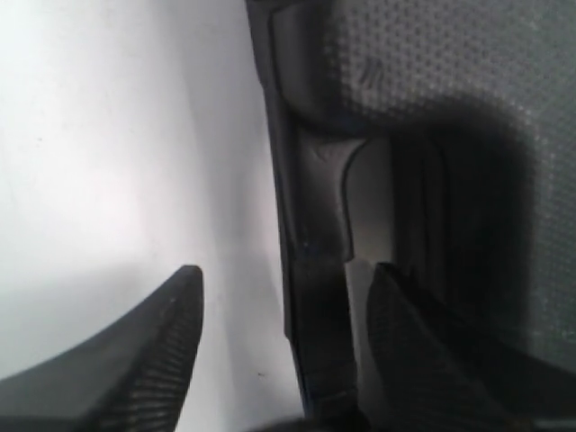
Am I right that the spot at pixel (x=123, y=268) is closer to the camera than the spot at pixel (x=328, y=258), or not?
No.
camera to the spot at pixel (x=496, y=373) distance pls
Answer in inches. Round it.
Looks like 3 in.
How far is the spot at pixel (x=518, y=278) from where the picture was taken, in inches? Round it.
About 4 in.
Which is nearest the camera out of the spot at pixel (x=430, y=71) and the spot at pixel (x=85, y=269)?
The spot at pixel (x=430, y=71) is closer.
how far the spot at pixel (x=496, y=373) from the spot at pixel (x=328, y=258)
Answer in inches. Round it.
About 2 in.
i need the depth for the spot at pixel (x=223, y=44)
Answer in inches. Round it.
Somewhere near 5 in.
